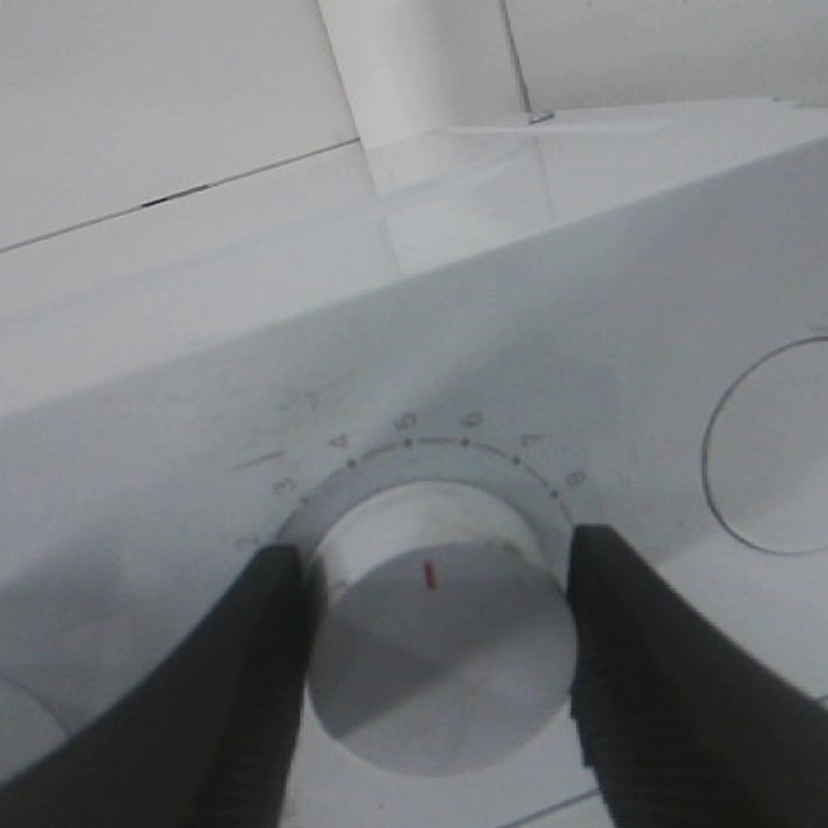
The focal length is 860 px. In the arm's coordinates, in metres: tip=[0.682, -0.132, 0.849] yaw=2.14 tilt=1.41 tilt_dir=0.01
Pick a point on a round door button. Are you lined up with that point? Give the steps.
Round door button: at (811, 445)
Going straight down, the gripper lands at: (419, 604)
Error right in the image ≈ -0.005 m (as if seen from straight overhead; perspective puts the point's pixel right of the landing spot)
Error up in the image ≈ -0.008 m (as if seen from straight overhead; perspective puts the point's pixel above the landing spot)
Image right, in the arm's axes = (cos(yaw), sin(yaw)) = (cos(2.14), sin(2.14)) = (-0.539, 0.842)
Image up, in the arm's axes = (-sin(yaw), cos(yaw)) = (-0.842, -0.539)
Move = error right × image right + error up × image up = -0.005 × (-0.539, 0.842) + (-0.008) × (-0.842, -0.539) = (0.009, 0.000) m
Target = tip + move = (0.682, -0.132) + (0.009, 0.000) = (0.691, -0.132) m
Distance to move = √(0.009² + 0.000²) = 0.009 m
Lined up (within 0.02 m)? 0.009 < 0.02, so yes
